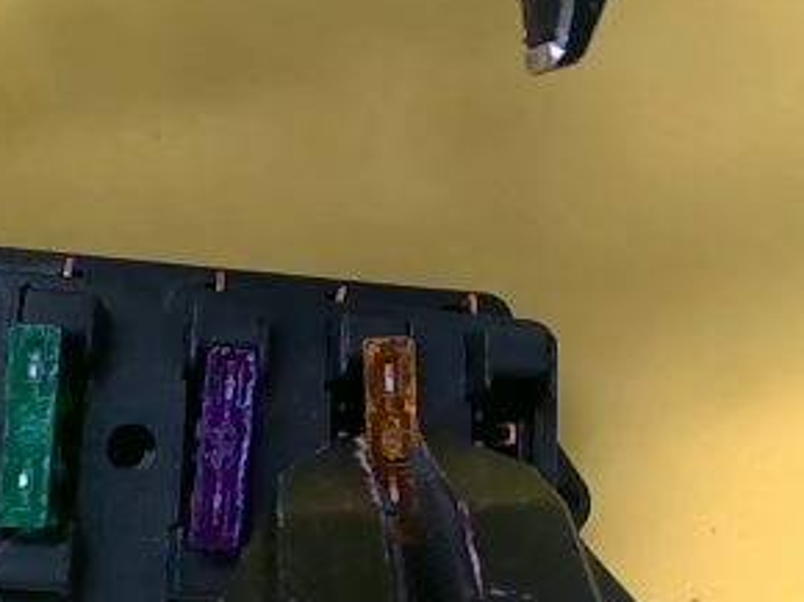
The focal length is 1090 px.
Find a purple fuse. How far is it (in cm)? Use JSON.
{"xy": [225, 448], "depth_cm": 11.5}
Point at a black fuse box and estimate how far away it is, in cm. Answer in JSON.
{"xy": [101, 547], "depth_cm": 11.5}
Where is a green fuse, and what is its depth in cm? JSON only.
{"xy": [31, 428], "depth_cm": 11.2}
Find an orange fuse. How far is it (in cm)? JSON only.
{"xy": [389, 384], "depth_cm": 10.1}
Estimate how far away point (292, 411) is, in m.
0.120
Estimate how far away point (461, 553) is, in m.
0.073
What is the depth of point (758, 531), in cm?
15.7
